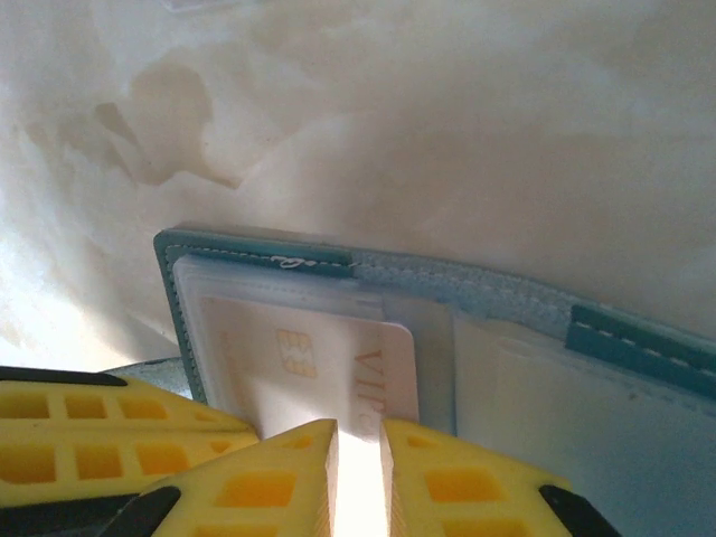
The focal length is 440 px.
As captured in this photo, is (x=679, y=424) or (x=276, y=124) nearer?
(x=679, y=424)

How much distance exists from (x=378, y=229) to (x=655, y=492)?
65 millimetres

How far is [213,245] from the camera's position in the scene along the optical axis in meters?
0.106

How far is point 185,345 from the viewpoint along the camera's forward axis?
0.405 ft

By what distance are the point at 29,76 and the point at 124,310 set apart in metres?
0.071

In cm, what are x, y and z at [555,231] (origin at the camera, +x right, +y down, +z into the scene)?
(3.1, -0.7, 7.0)

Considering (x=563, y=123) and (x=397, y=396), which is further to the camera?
(x=397, y=396)

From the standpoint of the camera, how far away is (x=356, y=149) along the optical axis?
80 mm

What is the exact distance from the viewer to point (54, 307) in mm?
167

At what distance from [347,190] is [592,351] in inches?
2.01

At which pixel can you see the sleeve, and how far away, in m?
[396,358], 0.087 m

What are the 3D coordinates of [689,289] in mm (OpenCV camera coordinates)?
(49, 2, 64)

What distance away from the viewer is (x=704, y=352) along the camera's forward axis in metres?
0.064

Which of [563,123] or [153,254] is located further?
[153,254]

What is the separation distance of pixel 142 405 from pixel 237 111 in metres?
0.073

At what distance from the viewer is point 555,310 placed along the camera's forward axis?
0.236 ft

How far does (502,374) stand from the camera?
78 millimetres

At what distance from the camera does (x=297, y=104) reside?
82mm
